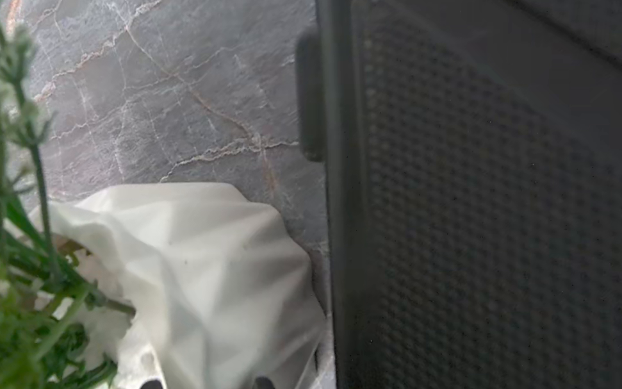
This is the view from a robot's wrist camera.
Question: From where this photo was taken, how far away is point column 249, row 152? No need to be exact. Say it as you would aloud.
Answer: Sixteen centimetres.

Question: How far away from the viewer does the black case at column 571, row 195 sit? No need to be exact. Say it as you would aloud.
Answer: Eight centimetres.

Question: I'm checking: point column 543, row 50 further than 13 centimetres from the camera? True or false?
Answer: False.

